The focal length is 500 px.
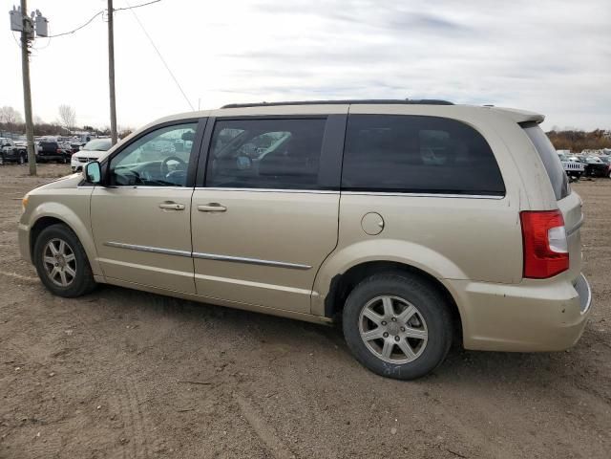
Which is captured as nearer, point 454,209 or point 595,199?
point 454,209

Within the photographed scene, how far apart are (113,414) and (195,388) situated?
512mm

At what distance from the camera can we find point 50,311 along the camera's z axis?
4418mm

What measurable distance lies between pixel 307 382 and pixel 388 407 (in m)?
0.57

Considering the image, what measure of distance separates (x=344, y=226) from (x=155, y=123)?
1996mm

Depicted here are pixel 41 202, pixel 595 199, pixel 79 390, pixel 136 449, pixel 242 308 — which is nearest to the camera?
pixel 136 449

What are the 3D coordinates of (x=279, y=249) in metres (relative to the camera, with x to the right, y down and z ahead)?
(-0.18, 0.14, 3.50)

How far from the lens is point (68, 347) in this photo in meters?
3.72

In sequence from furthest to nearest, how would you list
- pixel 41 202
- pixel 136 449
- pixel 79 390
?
pixel 41 202
pixel 79 390
pixel 136 449

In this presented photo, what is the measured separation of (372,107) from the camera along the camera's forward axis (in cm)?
340

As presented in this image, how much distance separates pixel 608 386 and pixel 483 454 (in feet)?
4.22

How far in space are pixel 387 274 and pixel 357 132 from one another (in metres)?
0.98

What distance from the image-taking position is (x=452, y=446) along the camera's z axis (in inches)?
104

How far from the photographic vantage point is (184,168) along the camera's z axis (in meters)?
3.96

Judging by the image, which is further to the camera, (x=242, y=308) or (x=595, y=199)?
(x=595, y=199)

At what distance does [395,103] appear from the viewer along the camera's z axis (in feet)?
11.1

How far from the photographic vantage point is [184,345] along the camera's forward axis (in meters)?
3.80

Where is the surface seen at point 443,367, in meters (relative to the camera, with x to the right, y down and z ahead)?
(0.97, 0.97, 3.52)

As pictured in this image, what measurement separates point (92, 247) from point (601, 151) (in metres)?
52.9

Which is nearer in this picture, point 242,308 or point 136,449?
point 136,449

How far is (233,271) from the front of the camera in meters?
3.73

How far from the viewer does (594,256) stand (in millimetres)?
6699

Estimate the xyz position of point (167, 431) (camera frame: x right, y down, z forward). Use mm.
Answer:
(-758, 1110, 2734)
